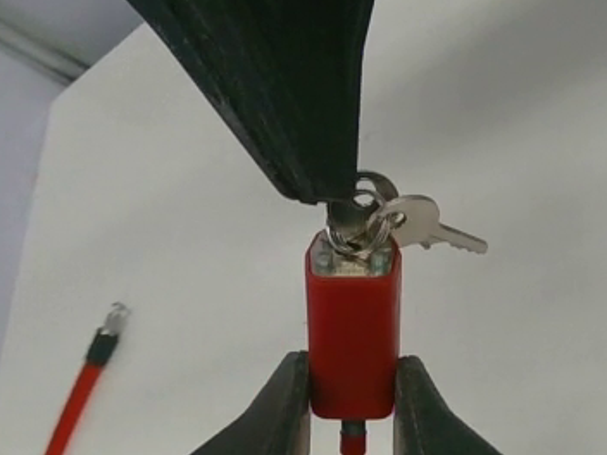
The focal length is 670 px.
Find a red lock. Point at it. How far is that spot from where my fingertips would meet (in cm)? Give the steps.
Where the fingertips would meet: pixel (350, 368), depth: about 14.9 cm
Red lock: pixel (354, 292), depth: about 12.1 cm
Ahead = object depth - fingertip depth = 12.1 - 14.9 = -2.8 cm
Right of the fingertips: about 0.1 cm
Down from the fingertips: about -1.7 cm
Distance = sqrt(ahead^2 + right^2 + down^2) = sqrt((-2.8)^2 + 0.1^2 + (-1.7)^2) = 3.3 cm
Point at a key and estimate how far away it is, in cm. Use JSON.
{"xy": [416, 214], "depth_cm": 12.9}
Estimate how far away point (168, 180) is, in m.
0.517
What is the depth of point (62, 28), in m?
0.716
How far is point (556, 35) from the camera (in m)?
0.315
